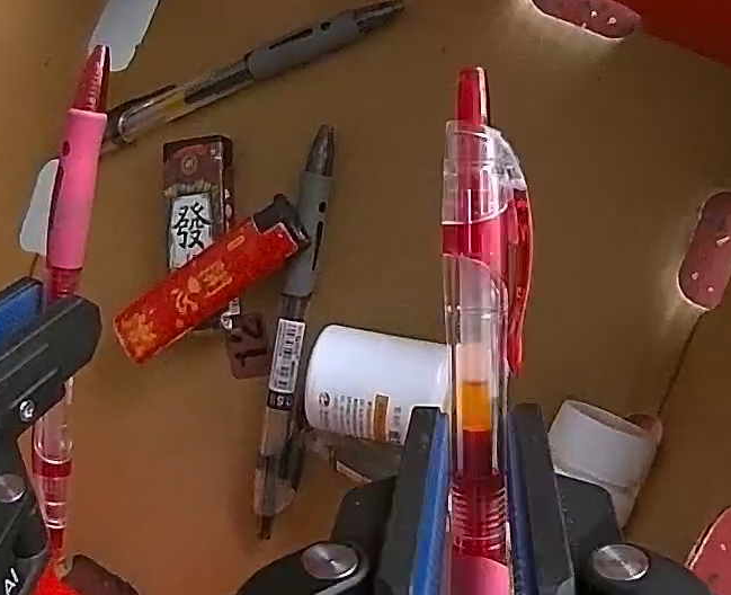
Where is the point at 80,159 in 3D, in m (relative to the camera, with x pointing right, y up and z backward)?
(-0.071, 0.032, -0.160)

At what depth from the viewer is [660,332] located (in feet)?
0.677

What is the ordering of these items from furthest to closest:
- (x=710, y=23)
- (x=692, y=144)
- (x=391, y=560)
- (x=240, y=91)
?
1. (x=240, y=91)
2. (x=692, y=144)
3. (x=710, y=23)
4. (x=391, y=560)

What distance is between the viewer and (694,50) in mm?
196

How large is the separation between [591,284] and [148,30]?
189mm

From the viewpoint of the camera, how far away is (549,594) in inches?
2.92

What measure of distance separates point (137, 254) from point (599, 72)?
0.576 feet

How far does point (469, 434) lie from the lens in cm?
11.5

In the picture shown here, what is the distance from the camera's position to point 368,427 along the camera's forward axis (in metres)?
0.199

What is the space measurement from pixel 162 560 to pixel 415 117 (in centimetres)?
19.2

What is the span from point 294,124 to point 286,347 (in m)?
0.075

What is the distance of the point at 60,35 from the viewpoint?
0.224 meters

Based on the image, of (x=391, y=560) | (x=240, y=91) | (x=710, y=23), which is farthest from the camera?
(x=240, y=91)

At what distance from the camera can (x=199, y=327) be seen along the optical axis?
0.233 m

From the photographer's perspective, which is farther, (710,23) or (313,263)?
(313,263)

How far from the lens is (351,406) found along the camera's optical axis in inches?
7.79

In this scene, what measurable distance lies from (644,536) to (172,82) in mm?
219

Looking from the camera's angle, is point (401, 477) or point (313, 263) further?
point (313, 263)

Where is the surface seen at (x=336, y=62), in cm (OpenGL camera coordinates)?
(-1.1, 8.0, -22.9)

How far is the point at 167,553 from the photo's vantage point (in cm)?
25.4

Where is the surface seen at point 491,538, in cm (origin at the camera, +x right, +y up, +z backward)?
(2.1, -4.2, -11.5)

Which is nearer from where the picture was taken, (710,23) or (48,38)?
(710,23)

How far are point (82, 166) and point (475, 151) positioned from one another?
0.101 m
